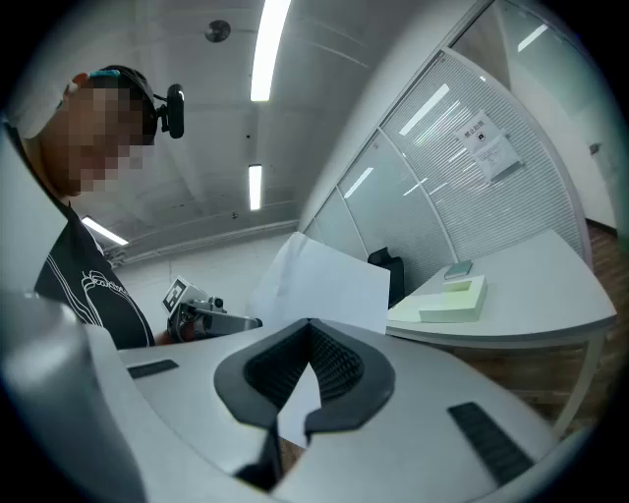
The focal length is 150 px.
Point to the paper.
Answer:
(324, 275)

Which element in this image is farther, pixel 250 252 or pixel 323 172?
pixel 250 252

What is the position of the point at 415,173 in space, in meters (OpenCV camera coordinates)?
(0.982, -0.733, 1.184)

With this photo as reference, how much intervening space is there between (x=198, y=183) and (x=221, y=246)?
1.833 metres

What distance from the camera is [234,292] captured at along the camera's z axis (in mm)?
3633

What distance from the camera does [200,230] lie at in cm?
363.6

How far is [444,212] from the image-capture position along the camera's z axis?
1.039m

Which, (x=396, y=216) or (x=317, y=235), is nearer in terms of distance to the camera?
(x=396, y=216)

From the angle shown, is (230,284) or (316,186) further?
(230,284)

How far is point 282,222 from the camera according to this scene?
13.303 feet

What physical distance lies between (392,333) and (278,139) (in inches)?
131.63

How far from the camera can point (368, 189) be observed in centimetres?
180.5

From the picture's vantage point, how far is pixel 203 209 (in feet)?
11.321

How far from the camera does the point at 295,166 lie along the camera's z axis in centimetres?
324.1

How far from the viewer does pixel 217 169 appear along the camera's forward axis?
8.577 ft

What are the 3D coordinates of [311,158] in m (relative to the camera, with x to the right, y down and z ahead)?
(-0.057, -1.889, 2.824)

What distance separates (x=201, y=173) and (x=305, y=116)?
7.845 ft

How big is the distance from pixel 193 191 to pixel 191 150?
108.9 centimetres
